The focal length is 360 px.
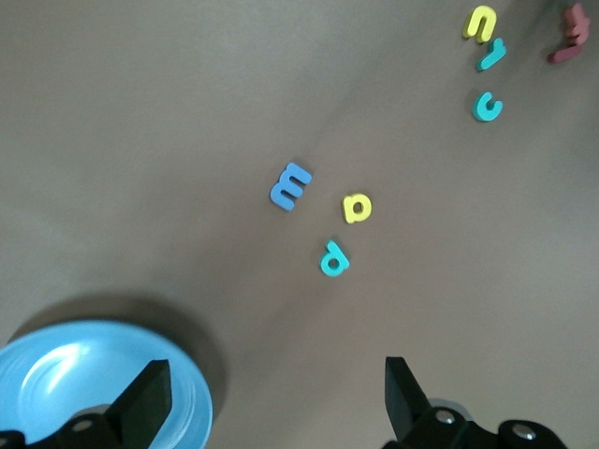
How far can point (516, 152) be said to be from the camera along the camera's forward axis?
347 mm

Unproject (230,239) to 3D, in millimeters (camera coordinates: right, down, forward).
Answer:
(-62, 10, 315)

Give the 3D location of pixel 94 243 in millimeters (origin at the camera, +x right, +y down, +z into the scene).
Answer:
(-169, 12, 293)

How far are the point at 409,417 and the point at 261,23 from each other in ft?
0.904

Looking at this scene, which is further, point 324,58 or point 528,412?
point 528,412

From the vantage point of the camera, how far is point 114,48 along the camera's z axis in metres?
0.258

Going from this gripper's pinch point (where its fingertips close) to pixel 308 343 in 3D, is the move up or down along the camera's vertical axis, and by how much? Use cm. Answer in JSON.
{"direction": "down", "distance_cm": 5.2}

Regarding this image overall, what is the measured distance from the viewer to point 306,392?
0.375 meters

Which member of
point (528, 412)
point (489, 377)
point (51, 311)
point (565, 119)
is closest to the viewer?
point (51, 311)

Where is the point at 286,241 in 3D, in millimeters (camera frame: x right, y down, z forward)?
(-14, 12, 326)

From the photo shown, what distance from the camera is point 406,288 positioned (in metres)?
0.365

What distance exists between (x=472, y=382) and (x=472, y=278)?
0.135 m

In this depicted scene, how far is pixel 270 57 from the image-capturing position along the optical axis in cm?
28.1

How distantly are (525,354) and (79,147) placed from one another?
50.3 centimetres

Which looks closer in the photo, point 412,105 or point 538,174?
point 412,105

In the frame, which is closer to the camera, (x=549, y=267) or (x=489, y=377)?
(x=549, y=267)

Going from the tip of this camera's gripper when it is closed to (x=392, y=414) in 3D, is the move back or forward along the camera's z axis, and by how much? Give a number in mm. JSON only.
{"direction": "back", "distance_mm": 27}

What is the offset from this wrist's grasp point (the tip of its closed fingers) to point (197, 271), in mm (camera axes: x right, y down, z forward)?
(-81, -25, 153)

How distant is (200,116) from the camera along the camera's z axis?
283 millimetres

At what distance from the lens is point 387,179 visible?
12.94 inches

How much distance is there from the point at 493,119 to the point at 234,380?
350mm

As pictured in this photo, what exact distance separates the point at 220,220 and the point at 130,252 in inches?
3.09

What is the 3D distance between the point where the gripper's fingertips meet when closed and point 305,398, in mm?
242

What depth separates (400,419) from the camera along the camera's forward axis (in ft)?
0.413

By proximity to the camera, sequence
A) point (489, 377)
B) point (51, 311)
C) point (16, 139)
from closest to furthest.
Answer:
1. point (16, 139)
2. point (51, 311)
3. point (489, 377)

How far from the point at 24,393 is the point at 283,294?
235 mm

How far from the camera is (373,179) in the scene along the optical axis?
32.6 cm
